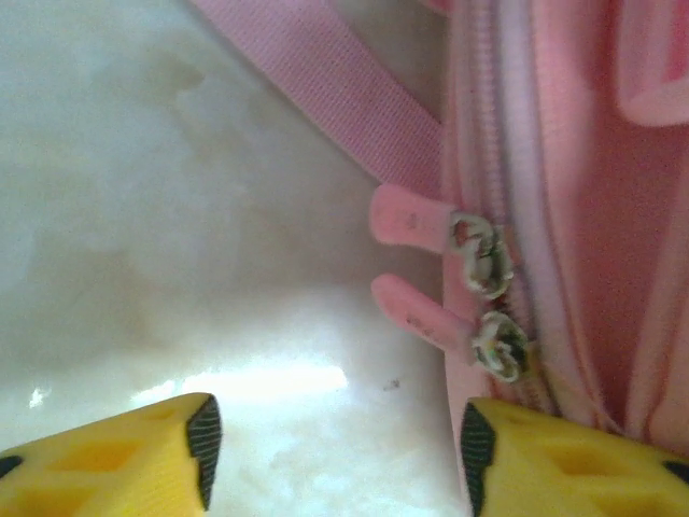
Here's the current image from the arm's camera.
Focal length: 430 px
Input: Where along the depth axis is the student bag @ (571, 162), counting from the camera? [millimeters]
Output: 75 millimeters
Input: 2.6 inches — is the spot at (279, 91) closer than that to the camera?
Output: no
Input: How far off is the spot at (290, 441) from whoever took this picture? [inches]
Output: 5.2 inches
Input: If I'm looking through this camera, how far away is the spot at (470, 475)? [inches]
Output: 3.5 inches
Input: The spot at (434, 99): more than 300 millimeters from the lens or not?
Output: no
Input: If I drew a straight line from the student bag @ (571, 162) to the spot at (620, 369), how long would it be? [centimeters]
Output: 3.7 centimeters
